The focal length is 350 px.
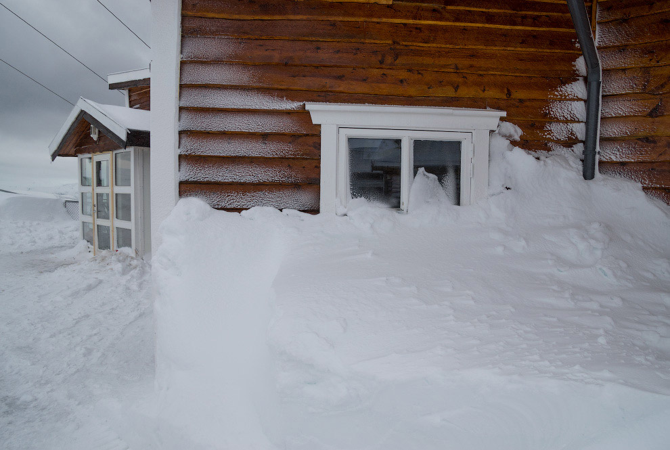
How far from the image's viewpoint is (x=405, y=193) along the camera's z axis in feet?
9.77

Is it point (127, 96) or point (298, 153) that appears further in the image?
point (127, 96)

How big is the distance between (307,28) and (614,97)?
9.41ft

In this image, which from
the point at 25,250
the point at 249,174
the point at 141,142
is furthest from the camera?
the point at 25,250

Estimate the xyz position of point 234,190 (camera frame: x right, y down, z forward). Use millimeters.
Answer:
(-836, -287, 2887)

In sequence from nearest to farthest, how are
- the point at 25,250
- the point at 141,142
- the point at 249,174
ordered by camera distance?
the point at 249,174, the point at 141,142, the point at 25,250

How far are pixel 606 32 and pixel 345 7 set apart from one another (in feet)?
8.02

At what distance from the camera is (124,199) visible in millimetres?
6062

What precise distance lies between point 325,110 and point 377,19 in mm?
913

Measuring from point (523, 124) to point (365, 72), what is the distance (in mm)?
1509

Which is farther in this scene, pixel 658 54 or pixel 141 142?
pixel 141 142

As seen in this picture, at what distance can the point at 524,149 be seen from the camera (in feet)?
10.3

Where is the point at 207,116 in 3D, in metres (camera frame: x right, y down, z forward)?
(-1.06, -0.90, 2.88)

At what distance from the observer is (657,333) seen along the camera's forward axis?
1.81m

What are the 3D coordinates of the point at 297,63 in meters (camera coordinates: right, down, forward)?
(-0.32, -1.35, 2.92)

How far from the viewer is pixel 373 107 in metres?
2.89

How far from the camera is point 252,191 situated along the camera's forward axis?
290cm

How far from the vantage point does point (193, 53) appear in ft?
9.37

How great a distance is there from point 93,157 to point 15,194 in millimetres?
7740

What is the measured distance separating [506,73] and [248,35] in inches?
89.5

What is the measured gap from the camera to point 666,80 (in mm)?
3072

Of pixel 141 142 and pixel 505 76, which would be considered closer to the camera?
pixel 505 76

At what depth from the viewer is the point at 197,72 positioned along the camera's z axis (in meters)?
2.87
